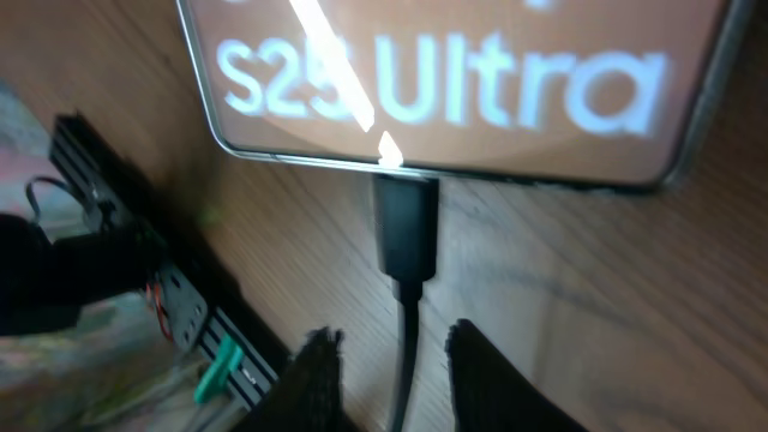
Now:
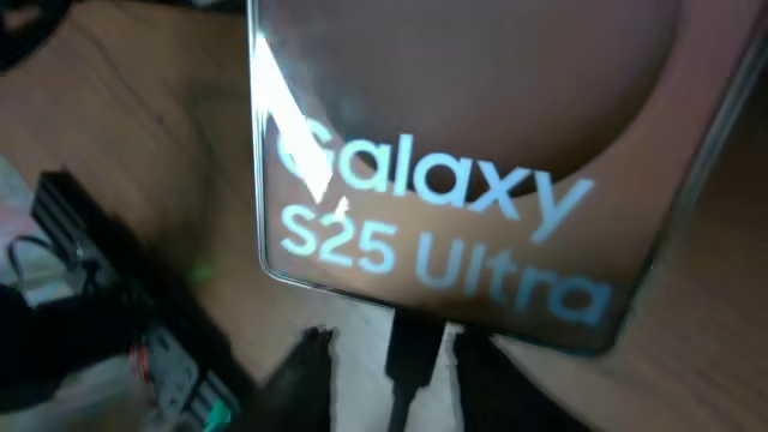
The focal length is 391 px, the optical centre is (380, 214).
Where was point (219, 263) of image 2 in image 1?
[226, 205]
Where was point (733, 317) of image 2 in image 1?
[738, 263]
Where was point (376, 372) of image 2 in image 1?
[375, 314]
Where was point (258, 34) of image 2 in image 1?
out of view
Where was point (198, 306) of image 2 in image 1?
[207, 248]
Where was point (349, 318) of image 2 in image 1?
[350, 260]
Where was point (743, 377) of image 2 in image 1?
[741, 323]
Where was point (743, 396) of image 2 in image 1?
[738, 342]
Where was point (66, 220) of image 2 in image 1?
[81, 162]
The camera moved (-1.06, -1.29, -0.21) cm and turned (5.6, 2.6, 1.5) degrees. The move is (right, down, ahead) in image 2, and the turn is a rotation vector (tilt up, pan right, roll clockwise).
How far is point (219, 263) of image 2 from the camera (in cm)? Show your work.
In image 1: (226, 205)
Lens distortion: small
Corrected for the turn = (226, 205) rotated by (-5.6, -2.6, -1.5) degrees = (205, 248)
Parallax in y = 248 - 263 = -15 px
Pixels from centre = 248 - 214 = 34 px
Depth = (focal length · move down - pixels from centre · move ahead) / parallax = (391 · (-1.29) - 34 · (-0.21)) / (-15) = (-504.39 - (-7.14)) / (-15) = -497.25 / (-15) = 33.1 cm
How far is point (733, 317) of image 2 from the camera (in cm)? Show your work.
In image 1: (738, 263)
Lens distortion: small
Corrected for the turn = (738, 263) rotated by (-5.6, -2.6, -1.5) degrees = (713, 291)
Parallax in y = 291 - 317 = -26 px
Pixels from centre = 291 - 214 = 77 px
Depth = (focal length · move down - pixels from centre · move ahead) / parallax = (391 · (-1.29) - 77 · (-0.21)) / (-26) = (-504.39 - (-16.17)) / (-26) = -488.22 / (-26) = 18.8 cm
